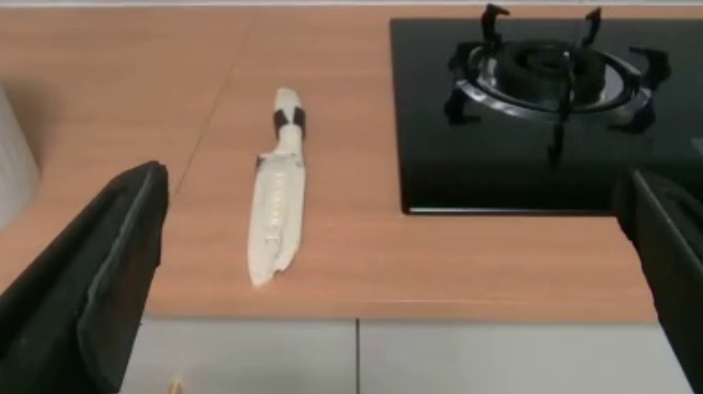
The estimated width of the pale knife-like utensil is forty-one millimetres.
The estimated depth of the pale knife-like utensil from the camera is four hundred eighty-five millimetres.
